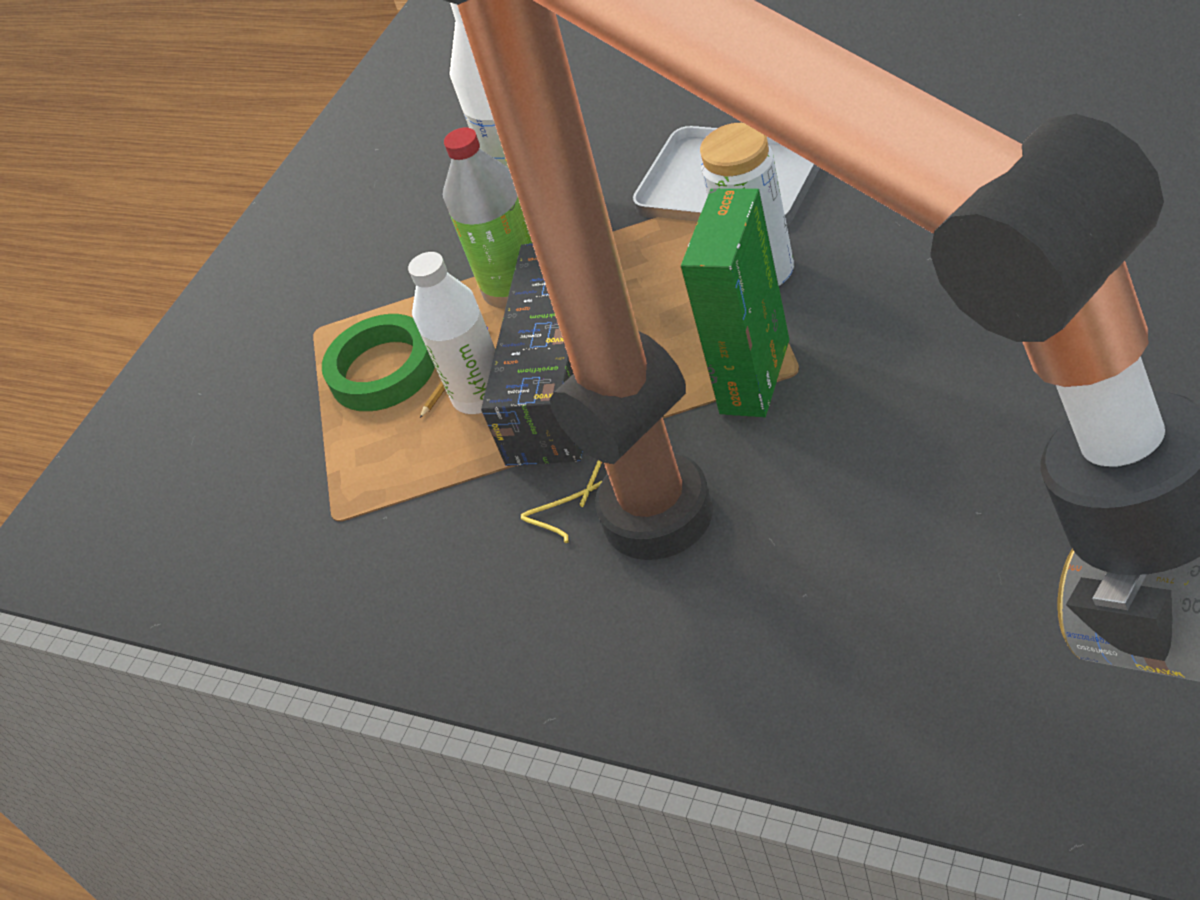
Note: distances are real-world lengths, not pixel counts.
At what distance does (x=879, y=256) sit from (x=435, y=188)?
1.651 feet

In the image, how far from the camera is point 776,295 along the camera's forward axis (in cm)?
125.6

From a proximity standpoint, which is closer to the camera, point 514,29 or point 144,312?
point 514,29

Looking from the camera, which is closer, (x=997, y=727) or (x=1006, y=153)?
(x=1006, y=153)

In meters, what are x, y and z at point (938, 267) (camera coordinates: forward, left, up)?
(0.668, -0.152, 0.082)

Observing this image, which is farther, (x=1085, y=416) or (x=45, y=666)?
(x=45, y=666)

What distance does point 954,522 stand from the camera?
3.733 ft

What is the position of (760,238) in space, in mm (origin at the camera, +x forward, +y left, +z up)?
(1199, -130, 171)

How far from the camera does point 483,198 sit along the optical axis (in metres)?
1.335

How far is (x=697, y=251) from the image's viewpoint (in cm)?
115.1

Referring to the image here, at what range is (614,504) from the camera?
1185 millimetres

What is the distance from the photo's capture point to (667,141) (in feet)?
4.999

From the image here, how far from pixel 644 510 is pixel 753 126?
490 millimetres

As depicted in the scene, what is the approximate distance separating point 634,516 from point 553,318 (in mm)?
215

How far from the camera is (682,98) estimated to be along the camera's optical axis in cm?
159.4

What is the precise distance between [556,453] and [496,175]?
0.267 metres

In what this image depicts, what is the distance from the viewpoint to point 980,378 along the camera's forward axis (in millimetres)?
1229
